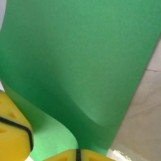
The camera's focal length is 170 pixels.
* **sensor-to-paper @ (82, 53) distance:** 88 mm
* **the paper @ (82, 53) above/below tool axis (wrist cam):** Up: 52 mm
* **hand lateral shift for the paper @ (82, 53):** Right: 2 mm
